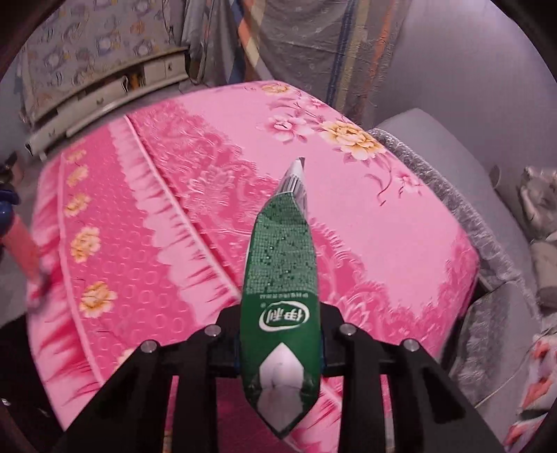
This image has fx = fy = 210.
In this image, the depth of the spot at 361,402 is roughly 4 centimeters.
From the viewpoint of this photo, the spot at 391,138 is 70 centimeters away.
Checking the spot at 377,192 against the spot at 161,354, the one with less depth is the spot at 161,354.
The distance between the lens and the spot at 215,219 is 24 centimeters.
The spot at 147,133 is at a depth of 31 centimeters.
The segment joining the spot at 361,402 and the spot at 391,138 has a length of 89 centimeters.
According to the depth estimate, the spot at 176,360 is 6 centimeters from the camera.
